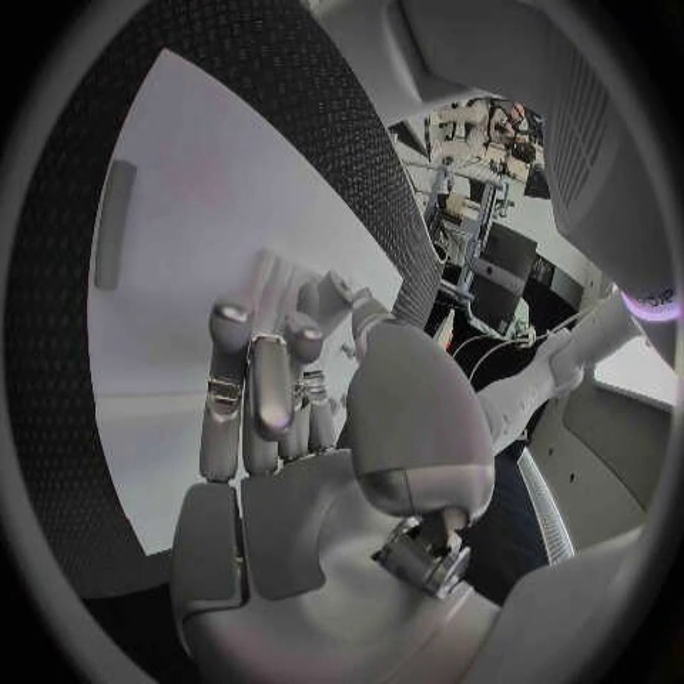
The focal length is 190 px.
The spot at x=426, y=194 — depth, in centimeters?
Around 140.0 cm
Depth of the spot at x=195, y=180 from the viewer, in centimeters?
Around 7.8 cm
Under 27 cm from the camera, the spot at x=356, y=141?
Yes
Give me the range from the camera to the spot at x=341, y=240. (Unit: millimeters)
Around 189 mm
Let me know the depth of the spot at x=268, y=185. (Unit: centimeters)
Around 11.4 cm
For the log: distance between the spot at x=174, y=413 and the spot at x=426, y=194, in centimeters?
Around 192.3 cm
